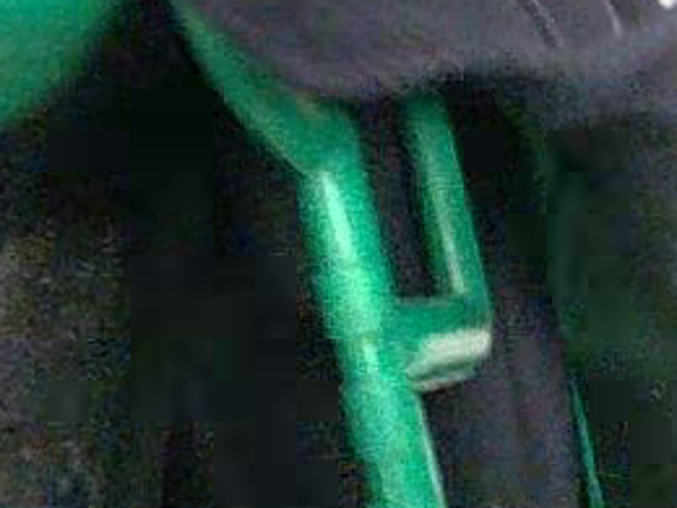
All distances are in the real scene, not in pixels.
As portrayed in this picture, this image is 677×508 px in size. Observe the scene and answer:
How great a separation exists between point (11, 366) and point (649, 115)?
2.06 inches

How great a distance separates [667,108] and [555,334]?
0.069 feet

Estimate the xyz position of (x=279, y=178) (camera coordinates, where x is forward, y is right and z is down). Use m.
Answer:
(0.082, -0.005, -0.006)

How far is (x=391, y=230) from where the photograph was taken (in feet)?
0.28

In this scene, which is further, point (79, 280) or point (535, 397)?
point (535, 397)

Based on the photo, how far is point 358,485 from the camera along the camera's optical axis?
0.273 feet

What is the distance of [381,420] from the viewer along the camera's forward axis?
0.265ft

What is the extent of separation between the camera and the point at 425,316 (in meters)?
0.08

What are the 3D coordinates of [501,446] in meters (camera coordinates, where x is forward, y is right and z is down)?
(0.090, 0.013, 0.016)

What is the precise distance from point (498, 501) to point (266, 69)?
0.138 ft

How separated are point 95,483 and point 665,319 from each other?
0.122 ft

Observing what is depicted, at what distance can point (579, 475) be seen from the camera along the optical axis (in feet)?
0.30

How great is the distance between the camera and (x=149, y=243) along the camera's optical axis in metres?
0.07

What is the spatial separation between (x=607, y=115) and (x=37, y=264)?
0.04m

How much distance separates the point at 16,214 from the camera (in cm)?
7.4

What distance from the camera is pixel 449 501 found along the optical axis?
87 mm

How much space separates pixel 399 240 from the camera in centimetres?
8.6

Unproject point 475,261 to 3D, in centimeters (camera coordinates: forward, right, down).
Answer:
(8.9, 1.1, 0.1)
